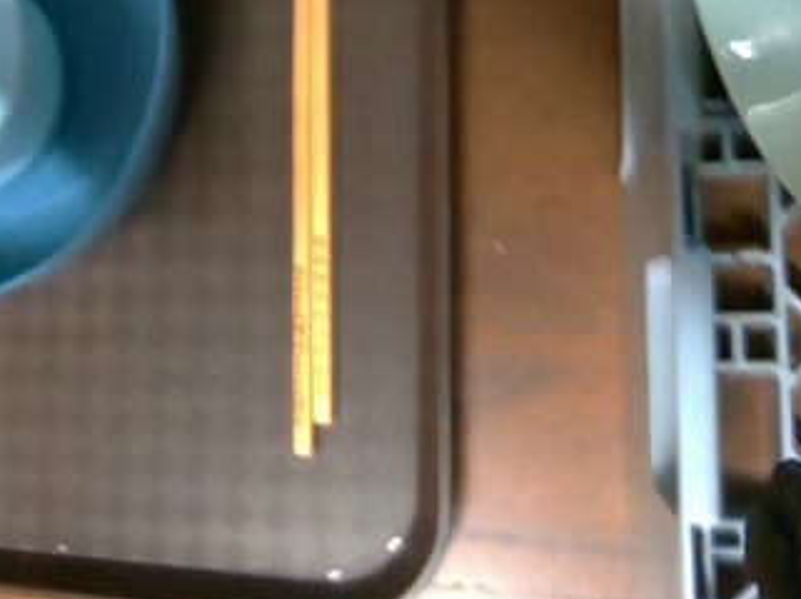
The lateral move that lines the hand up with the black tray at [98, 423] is 0.106 m left.
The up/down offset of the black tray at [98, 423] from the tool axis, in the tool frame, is 0.142 m down.
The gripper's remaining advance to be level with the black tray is 0.208 m.
